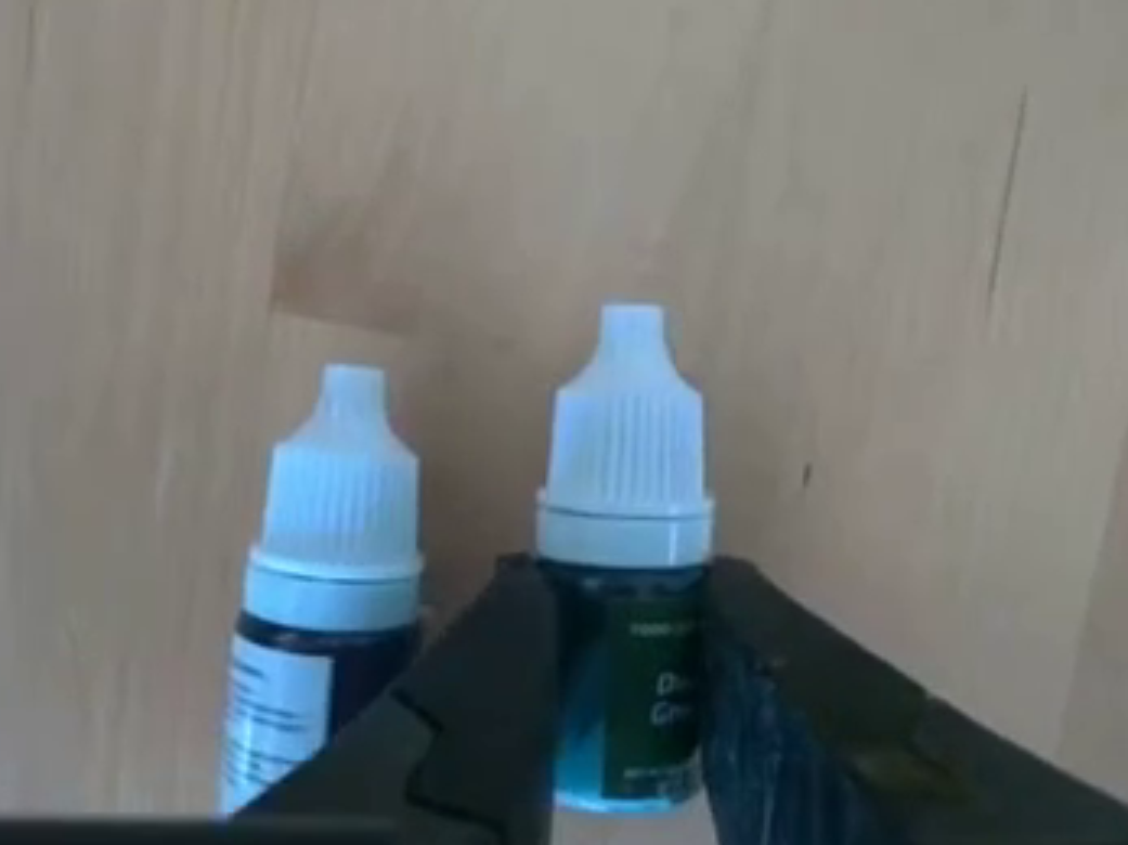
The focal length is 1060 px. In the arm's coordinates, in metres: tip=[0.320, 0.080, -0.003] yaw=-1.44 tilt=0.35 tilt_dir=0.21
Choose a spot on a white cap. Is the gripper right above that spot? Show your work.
White cap: pixel (323, 609)
Where the gripper would land: (617, 642)
Offset right in the image ≈ -0.029 m
Offset up in the image ≈ 0.005 m
Image right, in the arm's axes = (cos(yaw), sin(yaw)) = (cos(-1.44), sin(-1.44)) = (0.130, -0.991)
Image up, in the arm's axes = (-sin(yaw), cos(yaw)) = (0.991, 0.130)
Move = offset right * image right + offset up * image up = -0.029 * (0.130, -0.991) + 0.005 * (0.991, 0.130) = (0.001, 0.029) m
Target = tip + move = (0.320, 0.080) + (0.001, 0.029) = (0.321, 0.109) m
Length of the move = sqrt(0.001^2 + 0.029^2) = 0.029 m
Lined up (within 0.02 m)? 0.029 >= 0.02, so no
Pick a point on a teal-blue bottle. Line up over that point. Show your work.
Teal-blue bottle: pixel (625, 609)
Where the gripper would land: (617, 642)
Offset right in the image ≈ 0.000 m
Offset up in the image ≈ 0.005 m
Image right, in the arm's axes = (cos(yaw), sin(yaw)) = (cos(-1.44), sin(-1.44)) = (0.130, -0.991)
Image up, in the arm's axes = (-sin(yaw), cos(yaw)) = (0.991, 0.130)
Move = offset right * image right + offset up * image up = 0.000 * (0.130, -0.991) + 0.005 * (0.991, 0.130) = (0.005, 0.001) m
Target = tip + move = (0.320, 0.080) + (0.005, 0.001) = (0.325, 0.081) m
Length of the move = sqrt(0.005^2 + 0.001^2) = 0.005 m
Lined up to begin with (within 0.02 m)? 0.005 < 0.02, so yes
